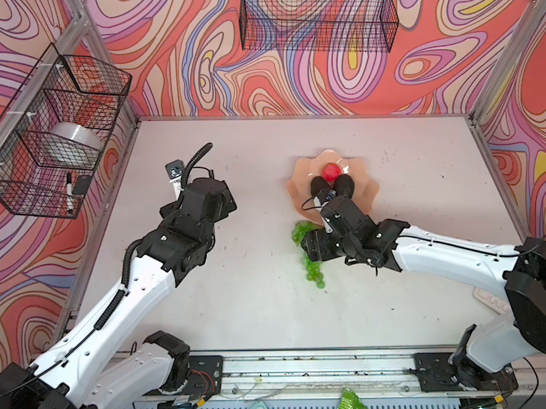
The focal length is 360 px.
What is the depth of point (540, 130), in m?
0.97
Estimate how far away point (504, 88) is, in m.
1.14
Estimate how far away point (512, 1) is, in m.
0.97
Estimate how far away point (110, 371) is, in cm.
54.2
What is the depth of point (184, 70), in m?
1.13
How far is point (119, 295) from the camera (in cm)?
47.4
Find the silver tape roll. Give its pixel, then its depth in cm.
(74, 142), 70.8 cm
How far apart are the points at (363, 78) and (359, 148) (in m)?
0.23
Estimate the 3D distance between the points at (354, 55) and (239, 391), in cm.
92.1
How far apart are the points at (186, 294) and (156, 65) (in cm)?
67.7
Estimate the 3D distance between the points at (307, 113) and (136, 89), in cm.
57.7
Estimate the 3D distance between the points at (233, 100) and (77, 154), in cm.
57.5
